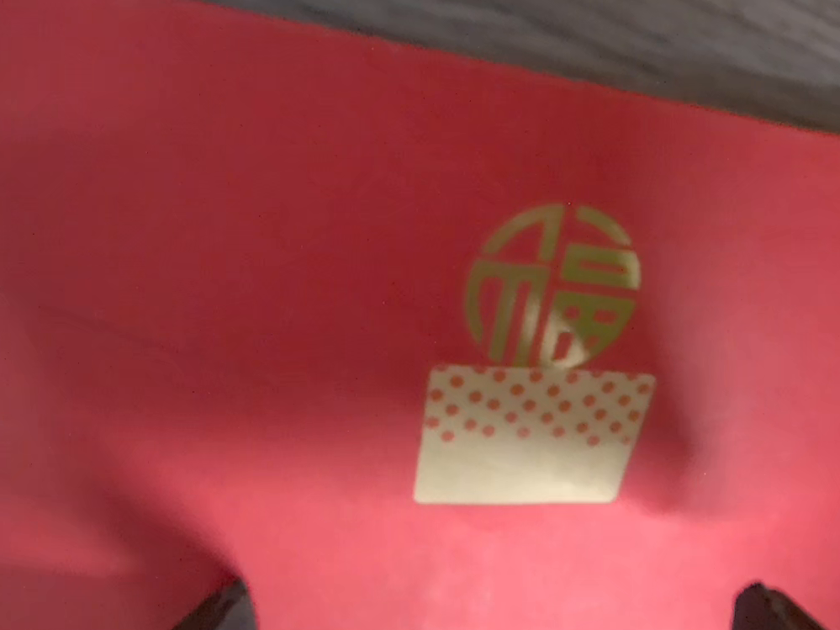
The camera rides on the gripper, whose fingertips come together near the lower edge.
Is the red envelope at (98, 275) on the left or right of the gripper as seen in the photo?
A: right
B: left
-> B
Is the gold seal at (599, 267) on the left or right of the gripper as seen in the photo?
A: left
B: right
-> B
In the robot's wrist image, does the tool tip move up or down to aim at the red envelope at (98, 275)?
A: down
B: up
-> B
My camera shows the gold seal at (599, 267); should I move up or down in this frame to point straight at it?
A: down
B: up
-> B
